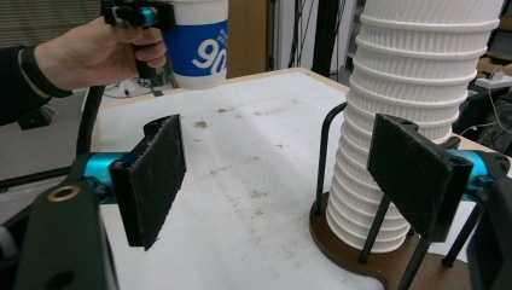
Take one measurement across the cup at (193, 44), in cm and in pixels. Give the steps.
Real span ≈ 6.0 cm
Opposite edges: (166, 44), (226, 44)
Span in pixels = 226 - 166 = 60 px
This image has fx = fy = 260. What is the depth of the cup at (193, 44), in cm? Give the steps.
Distance from the camera = focal length * real span / span in pixels = 260 * 6.0 / 60 = 26.0 cm
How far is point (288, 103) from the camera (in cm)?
55.5
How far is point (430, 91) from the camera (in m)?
0.159
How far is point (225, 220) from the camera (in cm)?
29.0
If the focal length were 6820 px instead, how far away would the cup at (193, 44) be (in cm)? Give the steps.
Distance from the camera = focal length * real span / span in pixels = 6820 * 6.0 / 60 = 682.0 cm
